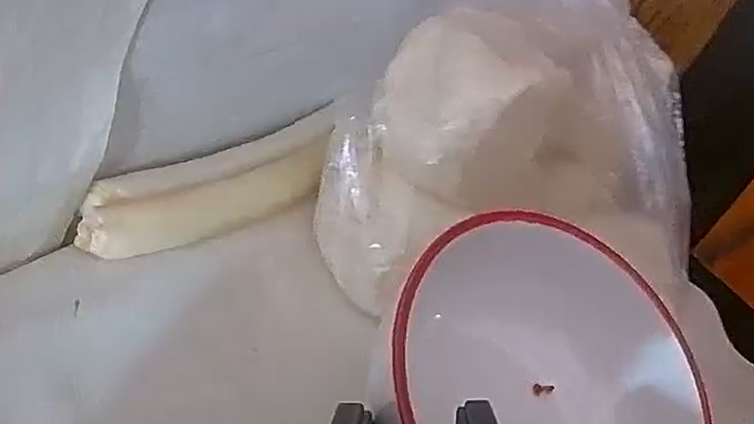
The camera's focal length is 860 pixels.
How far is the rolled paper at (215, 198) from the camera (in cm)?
40.3
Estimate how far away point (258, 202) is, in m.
0.396
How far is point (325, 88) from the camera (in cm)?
47.1
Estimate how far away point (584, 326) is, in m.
0.202
